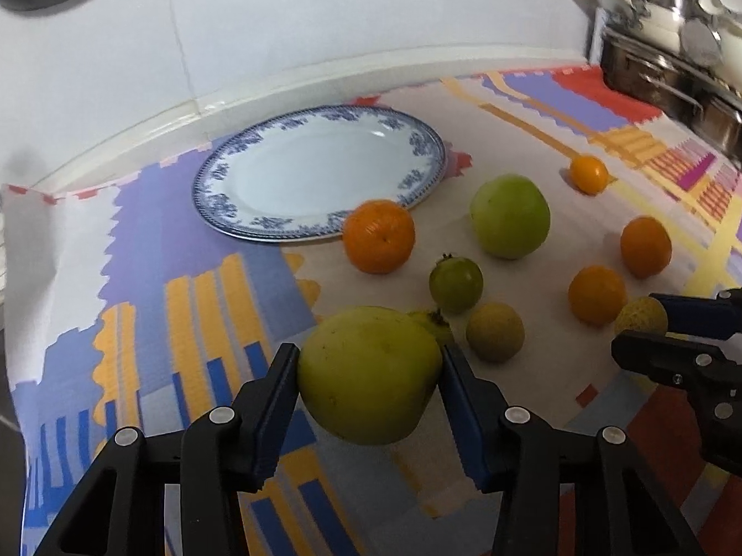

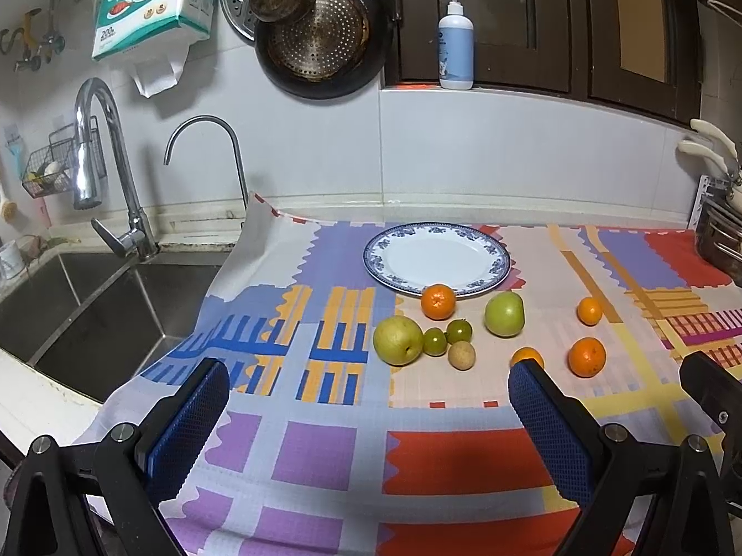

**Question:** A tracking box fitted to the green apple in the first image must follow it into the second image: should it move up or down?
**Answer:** down

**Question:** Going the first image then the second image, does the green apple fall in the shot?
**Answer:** yes

